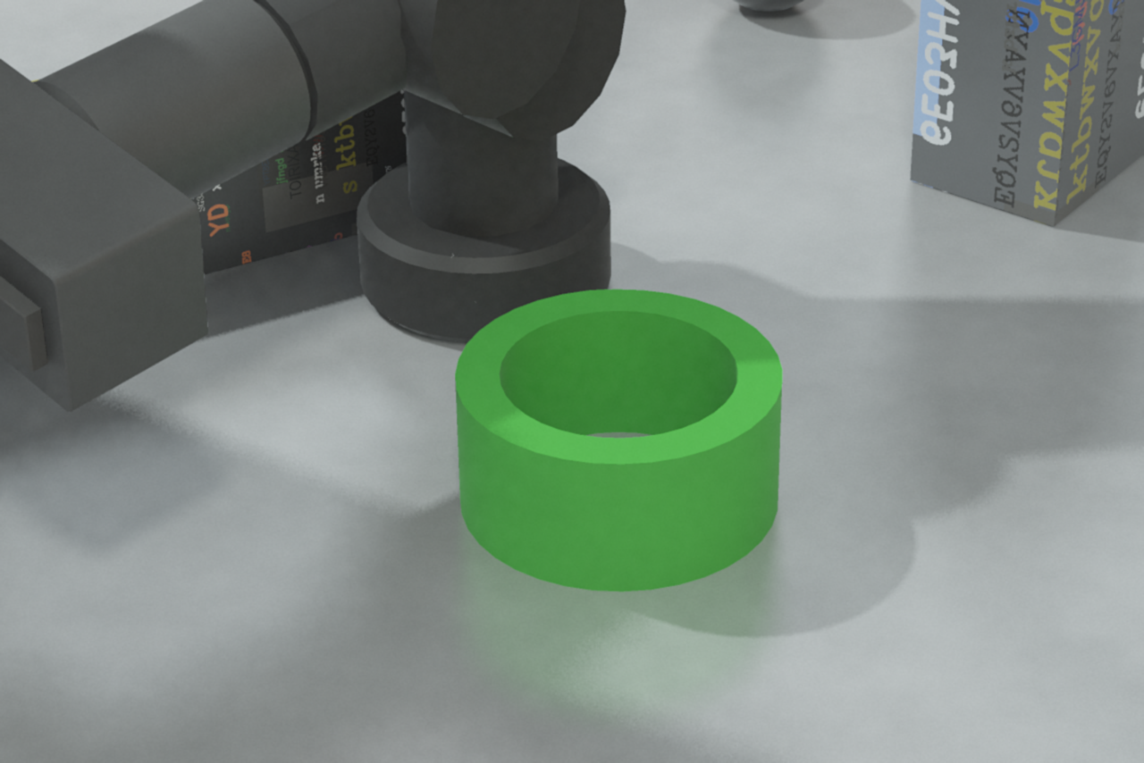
The z-distance from the camera to pixel 116,465 is 92.1 cm.
Pixel 468,153 sits 96.2 cm from the camera.
Of the pair pixel 1072,156 and pixel 631,523, the one farther out is pixel 1072,156.
Measured from the camera, pixel 442,305 is 97.4 cm away.
